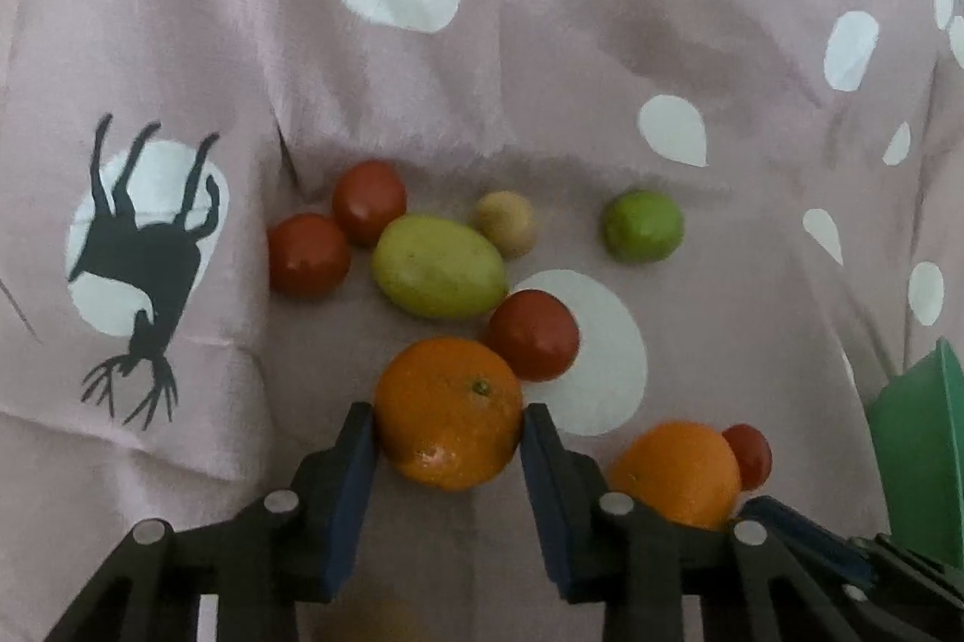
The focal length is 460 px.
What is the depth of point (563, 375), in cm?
16.7
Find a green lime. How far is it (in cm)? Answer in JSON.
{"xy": [640, 224], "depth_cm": 18.7}
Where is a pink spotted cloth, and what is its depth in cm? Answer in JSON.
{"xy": [566, 13], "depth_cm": 20.2}
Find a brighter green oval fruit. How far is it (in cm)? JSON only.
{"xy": [435, 267], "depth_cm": 14.1}
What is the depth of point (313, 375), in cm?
13.9
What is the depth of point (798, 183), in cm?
29.8
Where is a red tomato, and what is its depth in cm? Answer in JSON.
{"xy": [533, 331], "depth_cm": 14.6}
